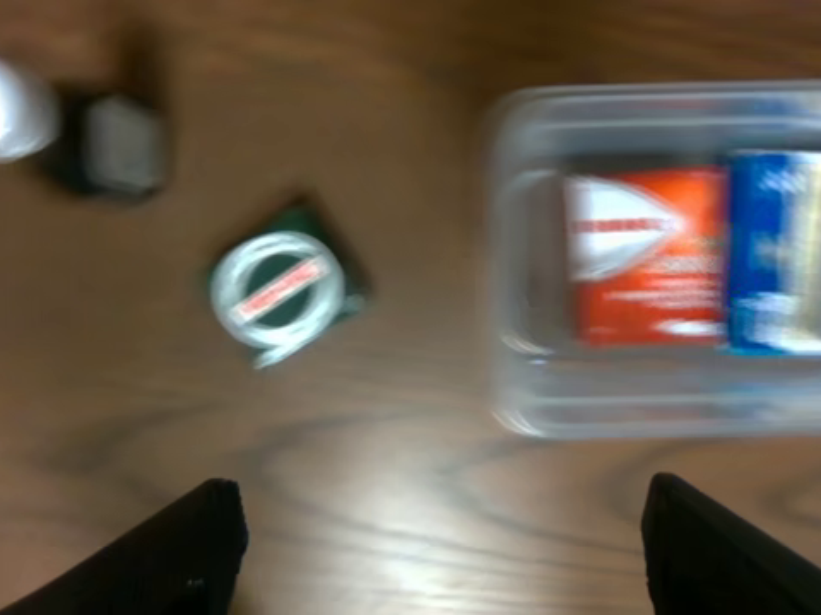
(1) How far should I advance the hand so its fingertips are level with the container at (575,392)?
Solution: approx. 19.0 centimetres
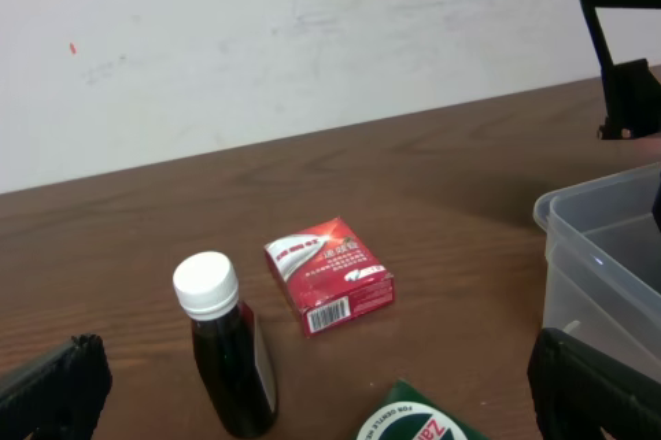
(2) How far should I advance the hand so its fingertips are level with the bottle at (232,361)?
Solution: approx. 9.9 centimetres
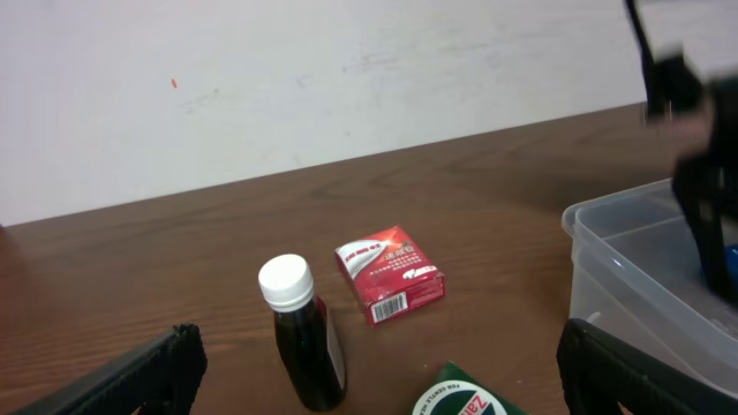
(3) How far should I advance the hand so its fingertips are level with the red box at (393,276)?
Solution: approx. 18.8 centimetres
